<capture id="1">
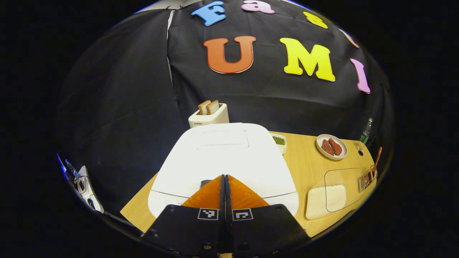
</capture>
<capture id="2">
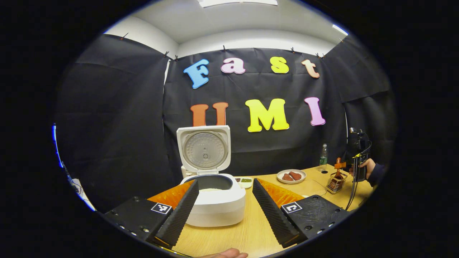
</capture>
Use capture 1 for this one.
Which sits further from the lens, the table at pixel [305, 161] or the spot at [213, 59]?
the spot at [213, 59]
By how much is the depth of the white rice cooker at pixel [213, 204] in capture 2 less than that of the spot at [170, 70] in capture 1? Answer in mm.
387 mm
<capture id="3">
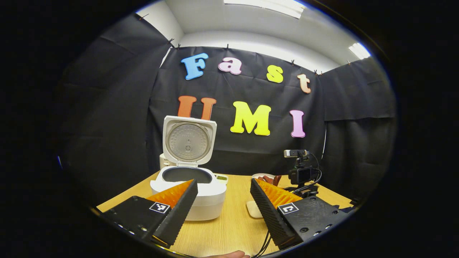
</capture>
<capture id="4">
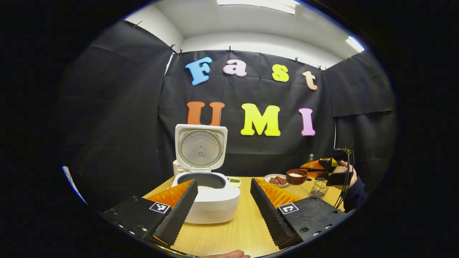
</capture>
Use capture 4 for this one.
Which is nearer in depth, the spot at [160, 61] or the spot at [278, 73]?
the spot at [160, 61]
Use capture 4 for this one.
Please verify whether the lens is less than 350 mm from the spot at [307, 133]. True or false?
false
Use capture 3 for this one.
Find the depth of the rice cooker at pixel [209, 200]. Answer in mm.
242 mm
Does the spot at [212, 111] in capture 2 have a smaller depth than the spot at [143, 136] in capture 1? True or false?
false
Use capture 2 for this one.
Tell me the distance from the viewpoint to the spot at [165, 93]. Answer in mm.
907 mm
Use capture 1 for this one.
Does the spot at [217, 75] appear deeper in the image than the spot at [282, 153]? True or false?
true
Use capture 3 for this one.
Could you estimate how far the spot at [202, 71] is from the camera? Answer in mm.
895 mm
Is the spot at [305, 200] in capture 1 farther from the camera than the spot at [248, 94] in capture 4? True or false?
false
